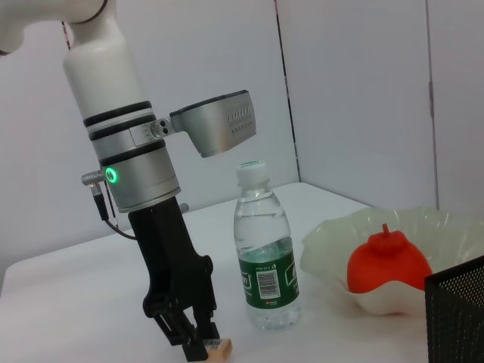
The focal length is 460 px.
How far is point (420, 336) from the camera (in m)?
0.45
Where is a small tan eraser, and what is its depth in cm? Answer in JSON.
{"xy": [219, 348], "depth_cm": 42.7}
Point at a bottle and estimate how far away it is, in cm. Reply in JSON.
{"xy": [261, 224], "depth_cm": 46.5}
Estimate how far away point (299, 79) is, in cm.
91.0
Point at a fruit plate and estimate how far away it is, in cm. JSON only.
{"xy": [449, 240], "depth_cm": 56.5}
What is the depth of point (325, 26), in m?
0.78
